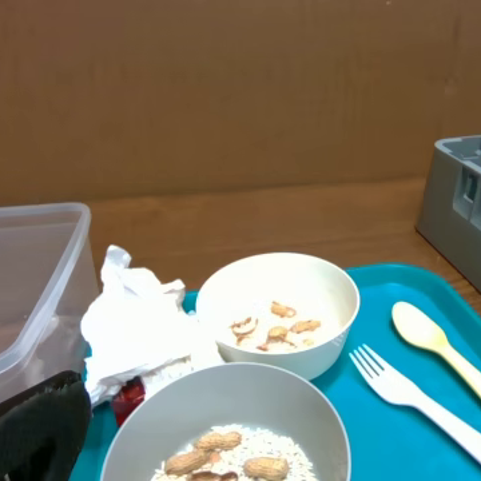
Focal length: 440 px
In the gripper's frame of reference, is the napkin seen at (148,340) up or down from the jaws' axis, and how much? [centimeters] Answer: down by 10.3 centimeters
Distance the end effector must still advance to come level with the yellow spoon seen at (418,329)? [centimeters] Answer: 20.7 centimeters
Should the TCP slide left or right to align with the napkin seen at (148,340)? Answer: left
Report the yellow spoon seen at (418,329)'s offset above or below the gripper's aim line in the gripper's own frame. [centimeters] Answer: down by 14.1 centimeters
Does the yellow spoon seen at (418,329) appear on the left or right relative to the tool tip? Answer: right
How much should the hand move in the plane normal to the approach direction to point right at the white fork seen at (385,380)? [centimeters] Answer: right by 6.2 centimeters, down by 14.7 centimeters
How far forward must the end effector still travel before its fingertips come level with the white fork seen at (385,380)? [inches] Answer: 6.2 inches
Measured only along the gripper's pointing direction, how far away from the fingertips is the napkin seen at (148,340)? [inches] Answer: 5.8 inches
